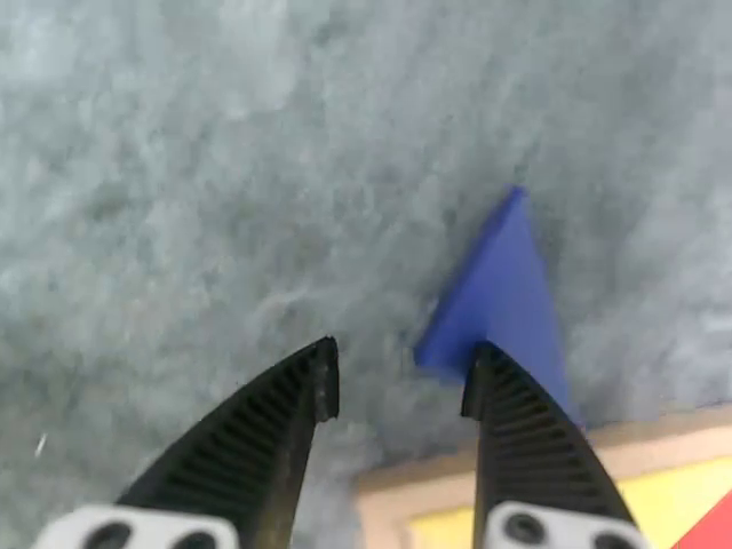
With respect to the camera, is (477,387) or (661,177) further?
(661,177)

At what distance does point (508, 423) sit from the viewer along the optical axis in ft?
0.330

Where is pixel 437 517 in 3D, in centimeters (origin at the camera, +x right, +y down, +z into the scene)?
(2.2, 7.1, 14.8)

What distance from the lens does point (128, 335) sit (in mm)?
140

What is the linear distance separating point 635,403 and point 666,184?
0.065 metres

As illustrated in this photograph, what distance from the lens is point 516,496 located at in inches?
3.19

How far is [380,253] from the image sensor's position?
13.9cm

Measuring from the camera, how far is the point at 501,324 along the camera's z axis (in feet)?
0.464

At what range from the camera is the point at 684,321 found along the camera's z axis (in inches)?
5.96

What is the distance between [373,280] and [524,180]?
0.157ft

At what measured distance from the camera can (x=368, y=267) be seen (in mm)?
140

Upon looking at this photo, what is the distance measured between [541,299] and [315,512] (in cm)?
9.1

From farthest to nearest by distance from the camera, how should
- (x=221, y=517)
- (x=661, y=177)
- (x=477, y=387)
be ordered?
(x=661, y=177) → (x=477, y=387) → (x=221, y=517)

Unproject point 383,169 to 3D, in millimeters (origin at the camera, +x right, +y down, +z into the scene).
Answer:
(6, -25, 134)

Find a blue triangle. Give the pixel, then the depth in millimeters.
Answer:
[503, 292], 139 millimeters

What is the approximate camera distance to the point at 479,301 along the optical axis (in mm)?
139

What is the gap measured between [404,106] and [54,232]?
0.094m

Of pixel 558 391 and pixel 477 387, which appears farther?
pixel 558 391
